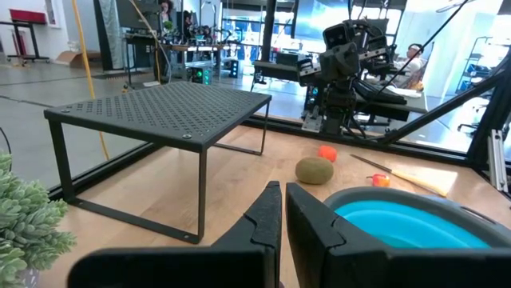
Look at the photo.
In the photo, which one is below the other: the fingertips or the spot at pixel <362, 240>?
the spot at pixel <362, 240>
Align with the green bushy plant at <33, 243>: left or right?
left
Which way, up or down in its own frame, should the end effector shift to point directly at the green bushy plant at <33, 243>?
down
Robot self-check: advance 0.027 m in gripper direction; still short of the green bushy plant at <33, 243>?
yes
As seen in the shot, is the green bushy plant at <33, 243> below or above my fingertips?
below
